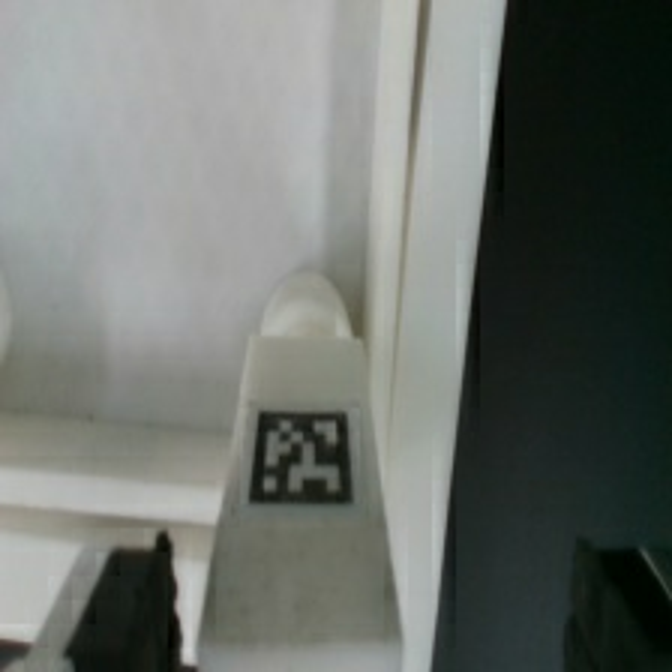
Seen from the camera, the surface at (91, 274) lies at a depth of 0.16 metres.
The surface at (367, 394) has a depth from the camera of 0.12 metres.
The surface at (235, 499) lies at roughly 0.09 metres from the camera.
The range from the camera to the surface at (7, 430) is 0.15 metres.
